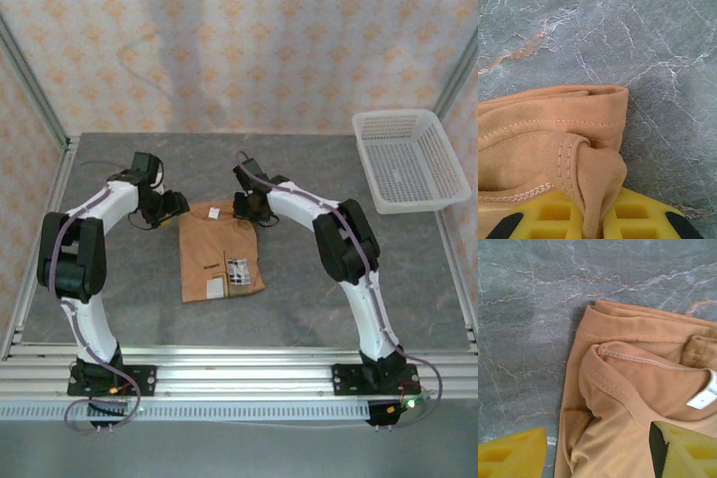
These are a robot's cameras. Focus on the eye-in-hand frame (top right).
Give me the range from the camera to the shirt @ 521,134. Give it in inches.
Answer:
3.4
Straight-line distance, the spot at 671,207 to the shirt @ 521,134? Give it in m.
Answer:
0.067
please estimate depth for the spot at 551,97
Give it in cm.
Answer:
8.3
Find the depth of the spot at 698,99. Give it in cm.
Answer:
8.0
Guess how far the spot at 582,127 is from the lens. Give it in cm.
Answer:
7.8
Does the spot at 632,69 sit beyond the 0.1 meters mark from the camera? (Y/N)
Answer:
N
